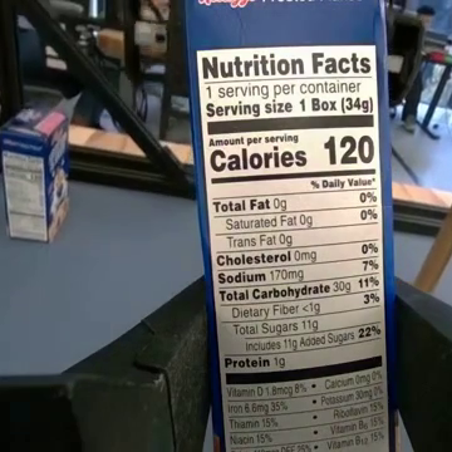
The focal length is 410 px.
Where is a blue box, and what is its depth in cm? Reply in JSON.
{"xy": [33, 137], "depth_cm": 36.1}
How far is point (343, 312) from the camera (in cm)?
8.4
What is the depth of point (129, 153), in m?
0.593
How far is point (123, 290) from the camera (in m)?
0.392
